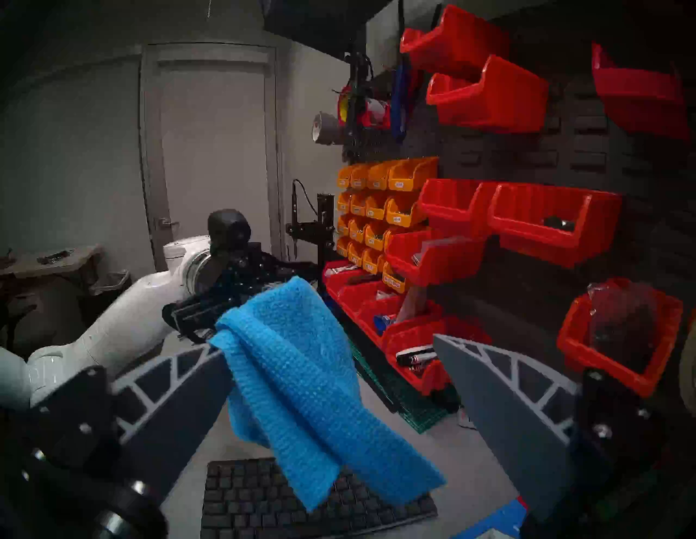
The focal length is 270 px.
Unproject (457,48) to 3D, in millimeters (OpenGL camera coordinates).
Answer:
(162, 310, -322)

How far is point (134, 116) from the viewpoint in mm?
1740

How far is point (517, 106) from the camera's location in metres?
0.30

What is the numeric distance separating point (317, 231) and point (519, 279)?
0.57 meters

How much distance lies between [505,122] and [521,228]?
0.534 feet

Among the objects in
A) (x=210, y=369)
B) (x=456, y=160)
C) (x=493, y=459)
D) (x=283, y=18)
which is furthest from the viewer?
(x=283, y=18)

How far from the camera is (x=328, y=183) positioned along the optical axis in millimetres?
1510

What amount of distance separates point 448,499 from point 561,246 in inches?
14.51

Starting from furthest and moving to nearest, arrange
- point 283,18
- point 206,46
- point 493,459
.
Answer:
point 206,46 → point 283,18 → point 493,459

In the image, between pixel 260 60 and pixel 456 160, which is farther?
pixel 260 60

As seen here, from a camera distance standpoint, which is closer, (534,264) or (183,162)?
(534,264)

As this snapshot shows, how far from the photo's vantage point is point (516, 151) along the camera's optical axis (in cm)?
39.3

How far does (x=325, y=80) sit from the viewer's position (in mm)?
1368

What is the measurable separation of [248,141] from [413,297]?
2199 millimetres

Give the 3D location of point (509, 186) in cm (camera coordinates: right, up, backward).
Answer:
(19.0, 9.3, -28.3)

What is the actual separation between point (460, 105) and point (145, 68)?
2516 mm

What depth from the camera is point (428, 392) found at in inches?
16.49

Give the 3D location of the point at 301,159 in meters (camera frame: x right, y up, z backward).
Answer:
(-0.305, 0.786, -1.881)

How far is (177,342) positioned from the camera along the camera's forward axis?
0.66 m

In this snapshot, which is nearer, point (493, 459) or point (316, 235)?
point (493, 459)

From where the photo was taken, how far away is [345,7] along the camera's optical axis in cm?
60.0

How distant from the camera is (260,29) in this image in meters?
1.86

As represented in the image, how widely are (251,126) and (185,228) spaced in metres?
1.03
